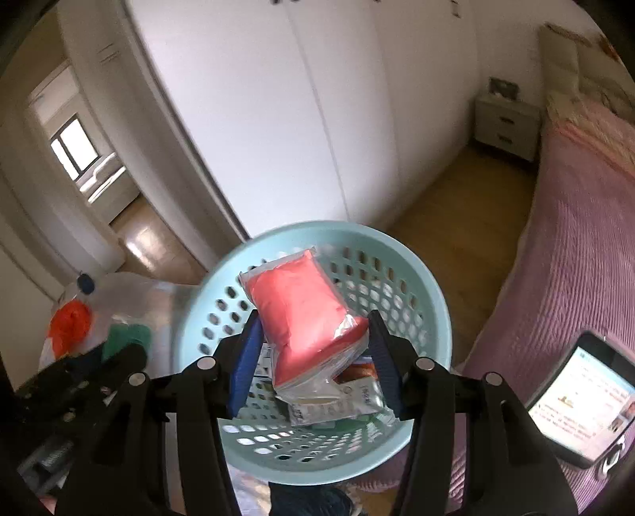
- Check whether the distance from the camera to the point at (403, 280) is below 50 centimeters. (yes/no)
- Yes
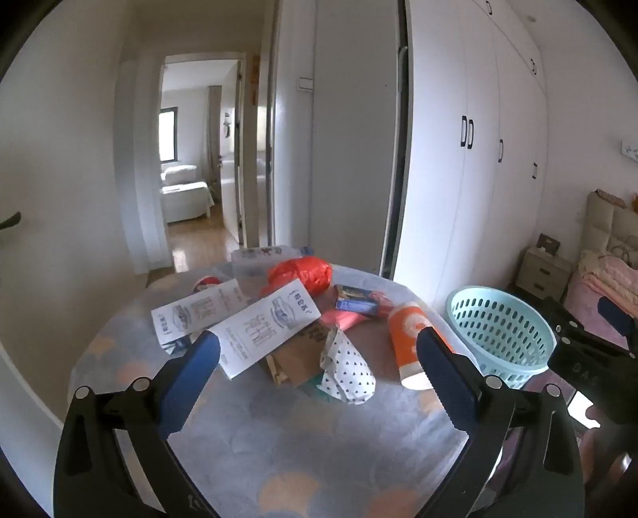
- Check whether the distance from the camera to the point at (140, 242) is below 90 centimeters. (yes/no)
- No
